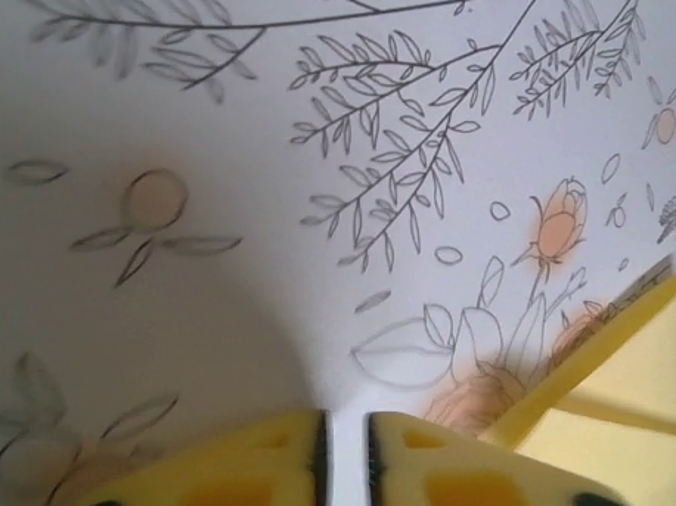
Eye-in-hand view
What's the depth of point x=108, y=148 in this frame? 72 mm
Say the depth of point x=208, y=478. 72 mm
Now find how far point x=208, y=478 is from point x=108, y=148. 43 mm
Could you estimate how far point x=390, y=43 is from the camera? 92 mm
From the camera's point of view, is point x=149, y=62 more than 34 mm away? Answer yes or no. yes
